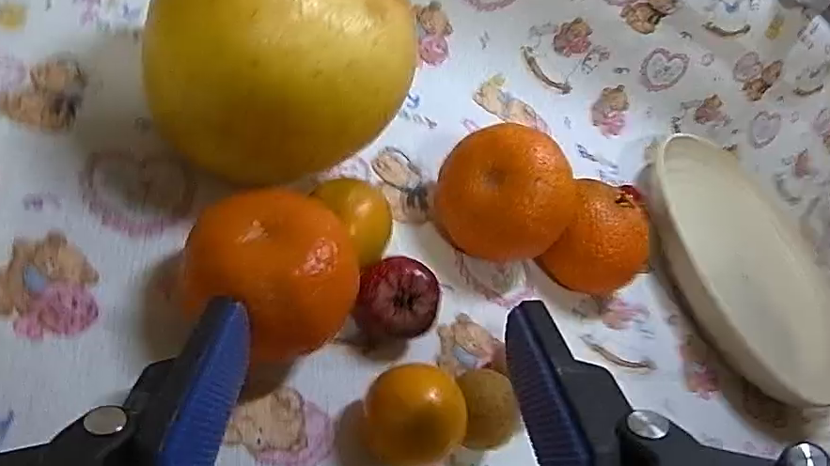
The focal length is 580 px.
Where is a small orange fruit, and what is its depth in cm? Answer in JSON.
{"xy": [414, 415], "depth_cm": 13.3}
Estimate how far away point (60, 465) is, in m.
0.061
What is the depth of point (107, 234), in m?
0.152
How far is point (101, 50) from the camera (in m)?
0.198
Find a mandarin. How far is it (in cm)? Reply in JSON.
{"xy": [272, 264], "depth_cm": 13.0}
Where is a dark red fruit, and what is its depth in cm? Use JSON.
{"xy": [399, 299], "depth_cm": 16.1}
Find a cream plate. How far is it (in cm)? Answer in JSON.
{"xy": [750, 284], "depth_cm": 29.6}
